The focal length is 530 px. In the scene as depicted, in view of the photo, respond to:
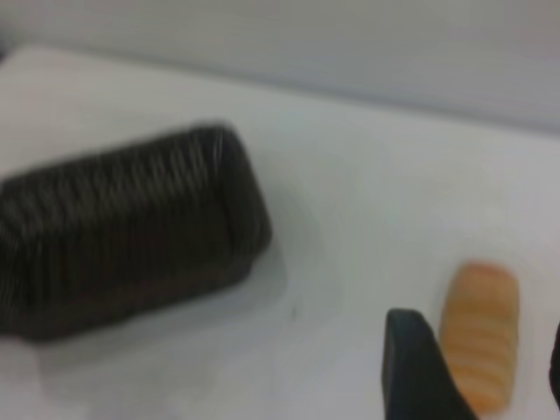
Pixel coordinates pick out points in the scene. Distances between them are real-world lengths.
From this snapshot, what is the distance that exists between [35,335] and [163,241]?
0.158m

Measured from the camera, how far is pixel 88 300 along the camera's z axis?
0.440 metres

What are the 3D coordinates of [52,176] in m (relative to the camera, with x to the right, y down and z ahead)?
(-0.219, -0.038, 0.529)

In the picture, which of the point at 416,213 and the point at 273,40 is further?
the point at 273,40

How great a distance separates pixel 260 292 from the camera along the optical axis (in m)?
0.540

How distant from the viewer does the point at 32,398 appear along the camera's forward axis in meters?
0.505

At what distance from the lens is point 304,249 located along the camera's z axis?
0.566 meters

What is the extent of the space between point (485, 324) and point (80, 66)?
2.327 ft

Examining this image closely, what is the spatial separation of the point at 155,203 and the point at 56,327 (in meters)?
0.169

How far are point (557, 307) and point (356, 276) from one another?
7.16 inches

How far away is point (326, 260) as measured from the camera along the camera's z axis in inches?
21.80

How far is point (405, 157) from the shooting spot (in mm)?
630

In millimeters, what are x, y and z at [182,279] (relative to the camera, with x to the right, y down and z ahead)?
(-79, 55, 452)

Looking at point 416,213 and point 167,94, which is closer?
point 416,213

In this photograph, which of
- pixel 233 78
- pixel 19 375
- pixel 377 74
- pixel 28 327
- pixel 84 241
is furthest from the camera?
pixel 233 78

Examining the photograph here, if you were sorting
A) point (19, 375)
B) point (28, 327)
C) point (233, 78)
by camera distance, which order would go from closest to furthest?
1. point (28, 327)
2. point (19, 375)
3. point (233, 78)

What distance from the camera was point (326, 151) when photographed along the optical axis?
655 millimetres

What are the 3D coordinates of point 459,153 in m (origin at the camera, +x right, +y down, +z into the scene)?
(0.213, -0.071, 0.620)

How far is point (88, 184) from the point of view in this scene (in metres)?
0.545

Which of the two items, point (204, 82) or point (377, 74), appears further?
point (204, 82)

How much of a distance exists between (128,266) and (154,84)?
33.7 cm

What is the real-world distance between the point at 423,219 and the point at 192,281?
0.257 metres

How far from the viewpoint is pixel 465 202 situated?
0.574 m
